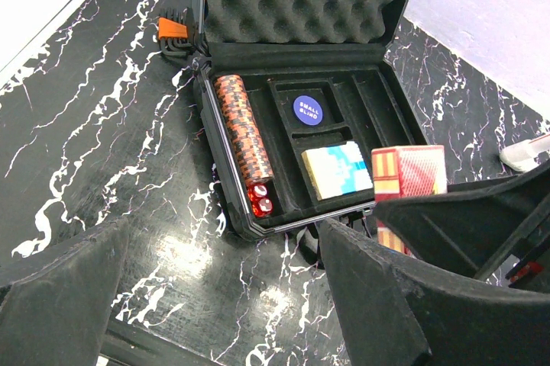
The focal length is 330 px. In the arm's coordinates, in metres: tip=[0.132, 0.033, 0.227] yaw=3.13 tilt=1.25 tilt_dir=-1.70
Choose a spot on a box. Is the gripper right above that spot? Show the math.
Box: at (410, 171)
Spot straight below the gripper: (152, 272)
Offset right in the image ≈ 0.148 m
Offset up in the image ≈ 0.056 m
Image right, in the arm's axes = (cos(yaw), sin(yaw)) = (cos(3.13), sin(3.13)) = (-1.000, 0.012)
Image up, in the arm's axes = (-sin(yaw), cos(yaw)) = (-0.012, -1.000)
Move = offset right × image right + offset up × image up = 0.148 × (-1.000, 0.012) + 0.056 × (-0.012, -1.000) = (-0.149, -0.054) m
New position = tip + move = (0.132, 0.033) + (-0.149, -0.054) = (-0.017, -0.021) m
Length of the move = √((-0.149)² + (-0.054)²) = 0.158 m
Lined up (within 0.02 m)? 0.158 ≥ 0.02, so no
